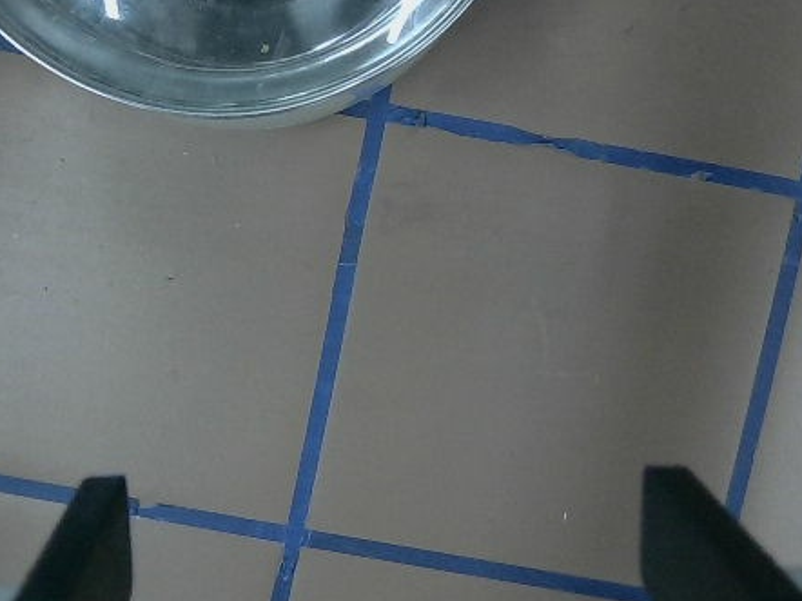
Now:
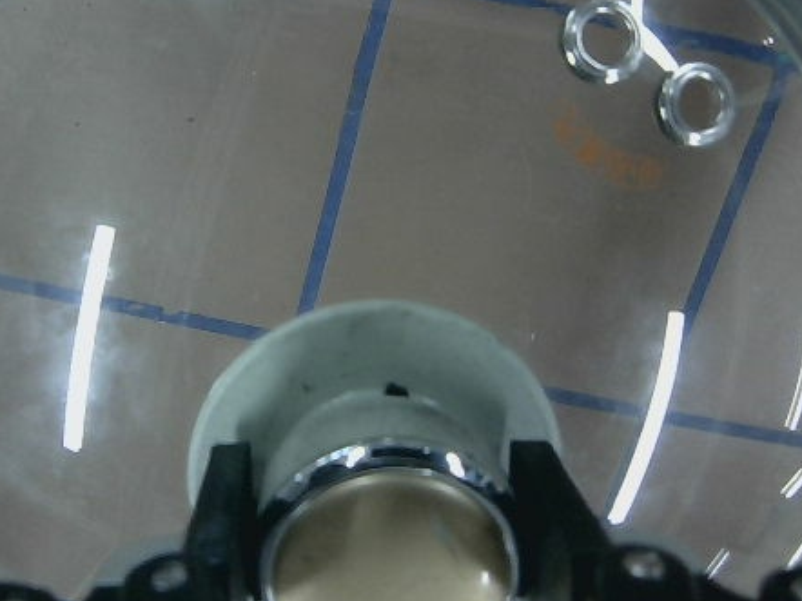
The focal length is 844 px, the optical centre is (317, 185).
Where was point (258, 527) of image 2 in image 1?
moved
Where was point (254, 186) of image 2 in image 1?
[241, 350]
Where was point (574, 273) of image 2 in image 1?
[603, 437]
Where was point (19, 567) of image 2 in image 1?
out of view
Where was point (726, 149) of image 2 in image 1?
[754, 289]
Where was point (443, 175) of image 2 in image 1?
[449, 330]
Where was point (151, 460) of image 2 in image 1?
out of view
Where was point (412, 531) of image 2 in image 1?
out of view
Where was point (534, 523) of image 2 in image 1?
on the gripper
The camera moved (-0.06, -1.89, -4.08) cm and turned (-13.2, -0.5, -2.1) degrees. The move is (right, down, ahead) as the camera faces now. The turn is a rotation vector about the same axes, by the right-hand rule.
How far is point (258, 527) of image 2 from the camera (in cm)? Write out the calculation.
Same point in image 1: it moved, so can't triangulate
Estimated depth ≈ 13.2 cm
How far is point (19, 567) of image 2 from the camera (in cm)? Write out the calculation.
Same point in image 1: out of view, so can't triangulate
Estimated depth ≈ 44.6 cm
